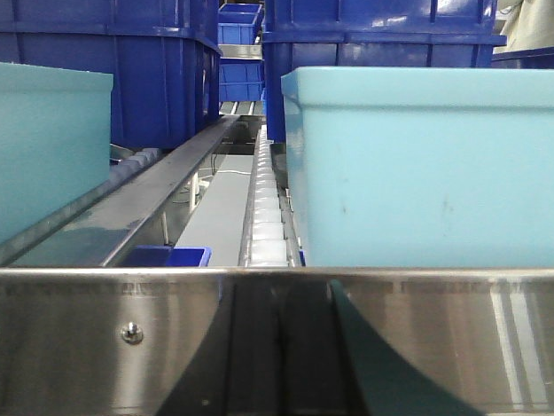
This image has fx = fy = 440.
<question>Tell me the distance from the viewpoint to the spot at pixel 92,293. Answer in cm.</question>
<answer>approx. 20.7 cm</answer>
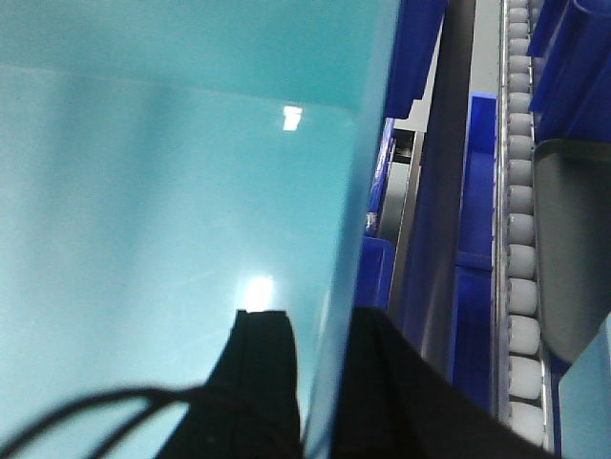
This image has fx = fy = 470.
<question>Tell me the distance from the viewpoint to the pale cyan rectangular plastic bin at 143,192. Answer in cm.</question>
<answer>approx. 21.1 cm</answer>
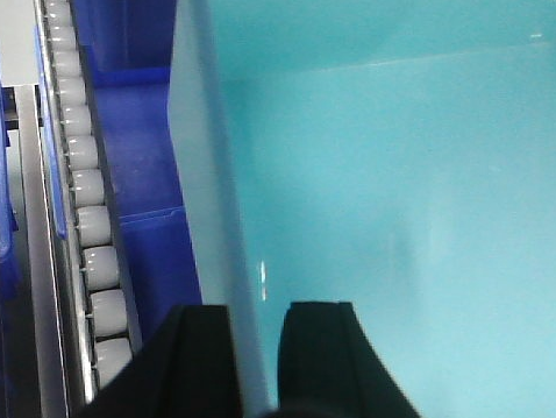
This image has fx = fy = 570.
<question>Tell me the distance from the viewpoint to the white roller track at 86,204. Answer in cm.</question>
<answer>approx. 43.5 cm</answer>
